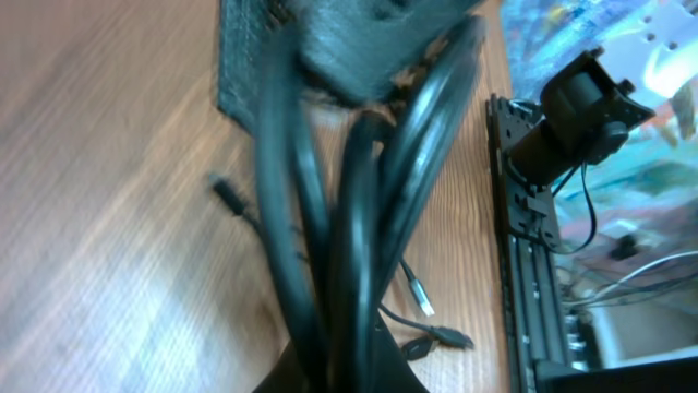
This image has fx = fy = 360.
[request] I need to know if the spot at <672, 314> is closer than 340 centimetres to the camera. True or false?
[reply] True.
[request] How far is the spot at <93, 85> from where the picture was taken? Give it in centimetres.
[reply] 33.0 centimetres.
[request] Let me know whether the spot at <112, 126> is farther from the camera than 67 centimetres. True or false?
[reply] False.
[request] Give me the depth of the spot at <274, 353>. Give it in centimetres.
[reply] 26.3 centimetres.
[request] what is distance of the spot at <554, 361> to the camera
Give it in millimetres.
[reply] 315 millimetres.
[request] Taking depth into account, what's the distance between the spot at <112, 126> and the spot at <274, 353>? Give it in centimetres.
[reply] 24.4 centimetres.
